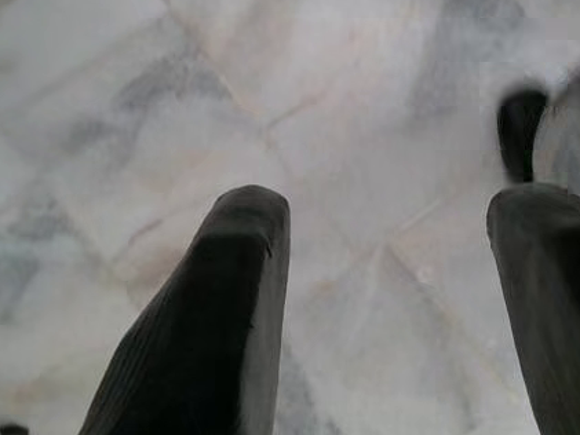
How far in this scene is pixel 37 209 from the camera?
0.760 meters

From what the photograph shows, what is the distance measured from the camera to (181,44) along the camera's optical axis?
656 millimetres

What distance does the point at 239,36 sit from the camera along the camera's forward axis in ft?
2.083

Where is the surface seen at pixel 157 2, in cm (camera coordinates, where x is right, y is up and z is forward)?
(-15.3, 25.1, 65.4)

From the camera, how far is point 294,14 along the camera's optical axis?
612mm

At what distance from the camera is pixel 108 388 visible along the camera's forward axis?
6.4 cm

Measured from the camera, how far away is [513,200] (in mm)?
90

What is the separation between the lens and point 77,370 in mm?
793

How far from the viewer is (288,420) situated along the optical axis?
28.29 inches

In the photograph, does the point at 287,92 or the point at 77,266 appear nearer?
the point at 287,92

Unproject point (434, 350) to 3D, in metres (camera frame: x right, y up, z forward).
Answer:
(0.171, -0.157, 0.652)

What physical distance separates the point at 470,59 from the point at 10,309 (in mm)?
677

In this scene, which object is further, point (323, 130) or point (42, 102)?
point (42, 102)

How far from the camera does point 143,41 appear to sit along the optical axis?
669 mm

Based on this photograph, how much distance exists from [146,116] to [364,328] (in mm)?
364

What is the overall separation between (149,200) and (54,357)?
26.6 centimetres

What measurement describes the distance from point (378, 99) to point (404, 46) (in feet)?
0.213

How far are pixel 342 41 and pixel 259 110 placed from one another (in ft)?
0.405

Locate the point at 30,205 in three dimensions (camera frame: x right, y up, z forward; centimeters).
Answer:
(-33.0, 1.6, 76.1)

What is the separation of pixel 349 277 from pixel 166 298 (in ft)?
1.977

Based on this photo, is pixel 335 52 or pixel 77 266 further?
pixel 77 266
